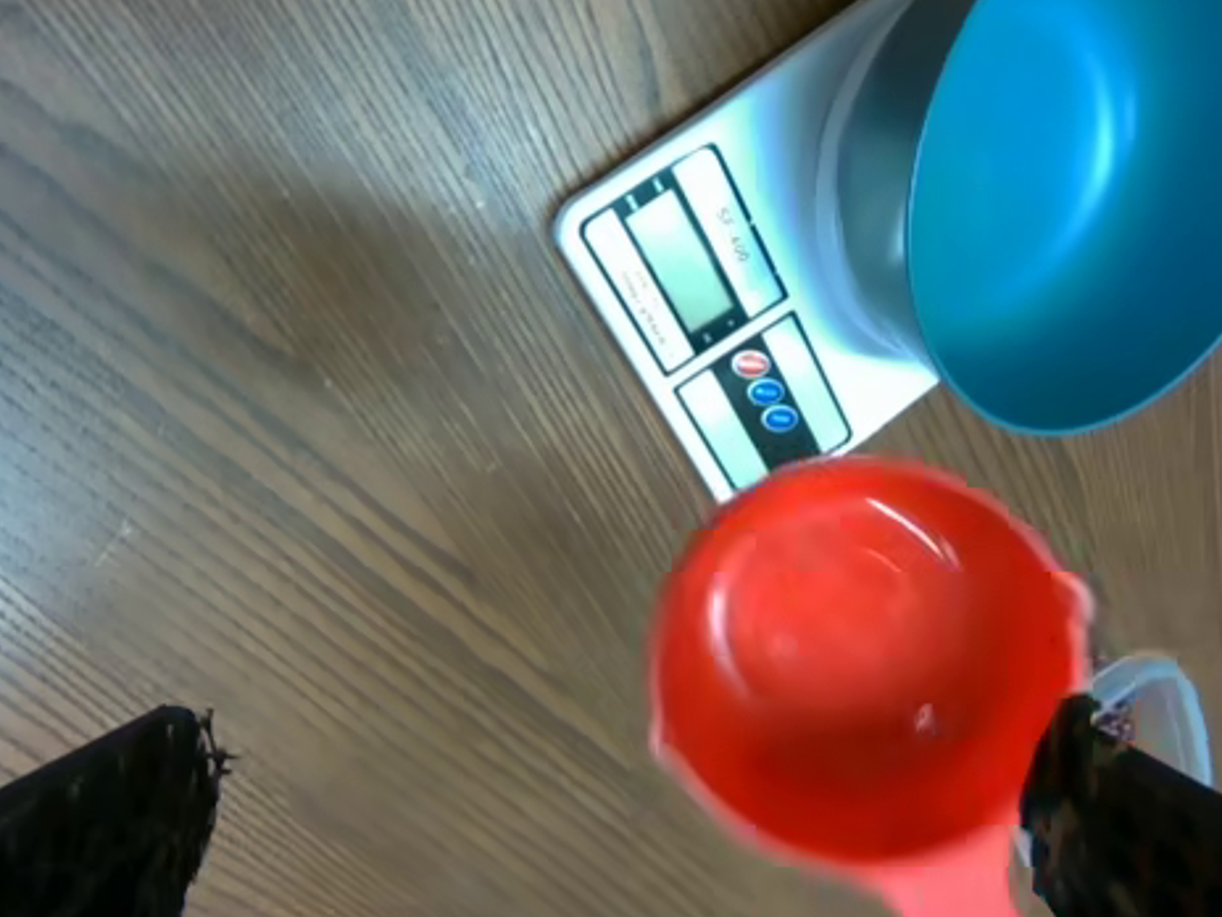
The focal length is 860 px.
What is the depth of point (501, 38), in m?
0.273
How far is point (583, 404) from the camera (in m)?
0.333
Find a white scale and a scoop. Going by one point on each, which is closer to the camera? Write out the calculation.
White scale: at (778, 362), depth ~ 33.5 cm
Scoop: at (873, 628), depth ~ 13.2 cm
Compare the depths: 13.2 < 33.5
Answer: scoop
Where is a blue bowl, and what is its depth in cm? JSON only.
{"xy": [1117, 154], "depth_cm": 31.8}
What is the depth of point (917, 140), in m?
0.226
